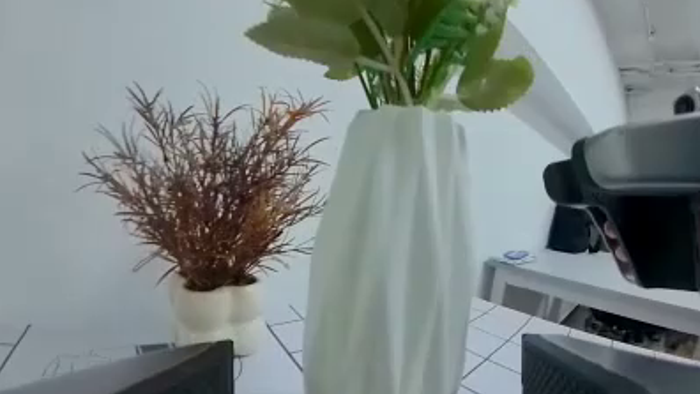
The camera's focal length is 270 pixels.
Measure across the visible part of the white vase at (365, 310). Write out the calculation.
Actual size ~ 6.1 cm
Endpoints: (309, 305), (467, 320)
Apparent size = sqrt((467 - 309)**2 + (320 - 305)**2) = 159 px
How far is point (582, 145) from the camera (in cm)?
10.3
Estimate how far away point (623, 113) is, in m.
2.70
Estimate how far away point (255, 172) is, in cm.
21.8
